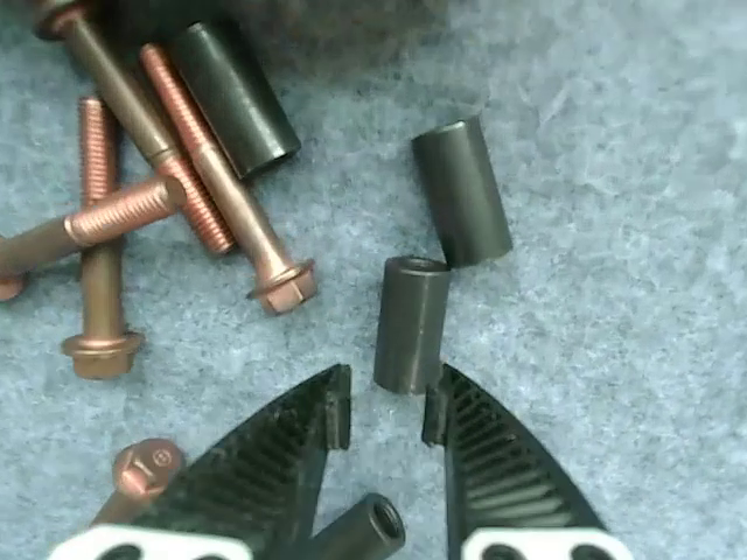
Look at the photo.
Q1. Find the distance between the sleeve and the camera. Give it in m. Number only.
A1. 0.134

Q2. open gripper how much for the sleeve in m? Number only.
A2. 0.017

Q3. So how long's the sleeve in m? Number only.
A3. 0.036

